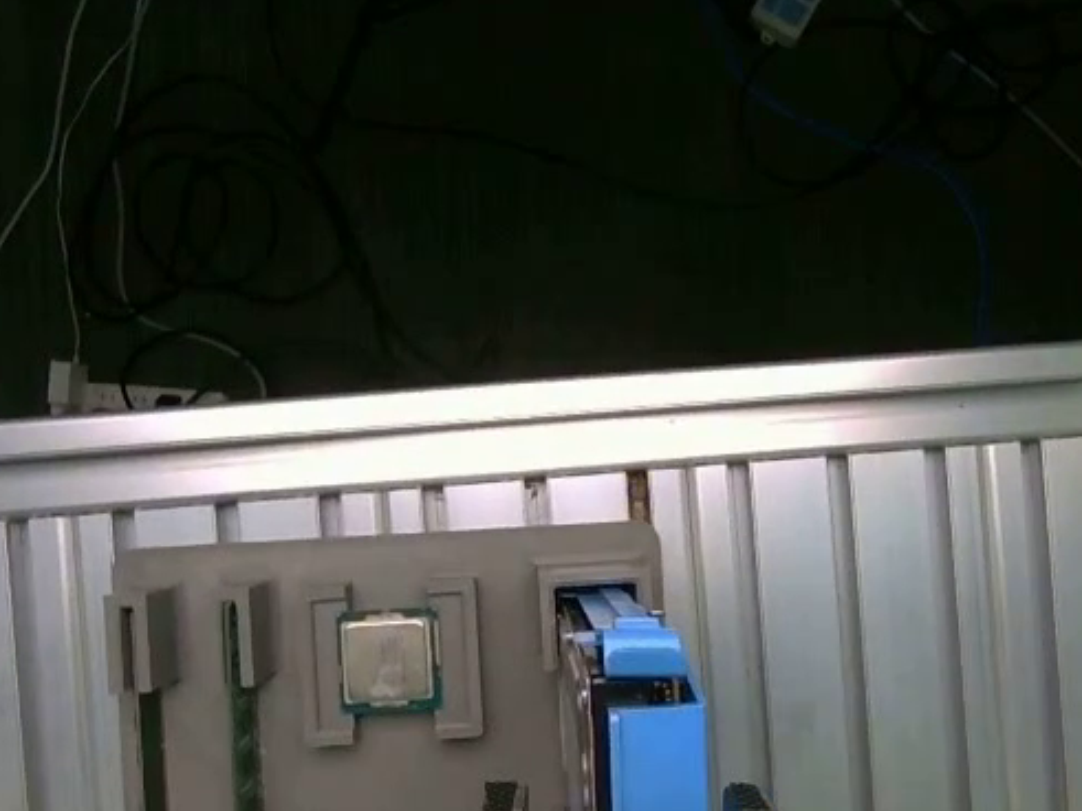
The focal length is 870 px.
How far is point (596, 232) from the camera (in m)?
1.18
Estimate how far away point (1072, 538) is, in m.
0.35
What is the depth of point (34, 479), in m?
0.33
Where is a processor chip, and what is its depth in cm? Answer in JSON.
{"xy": [386, 646], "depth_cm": 31.5}
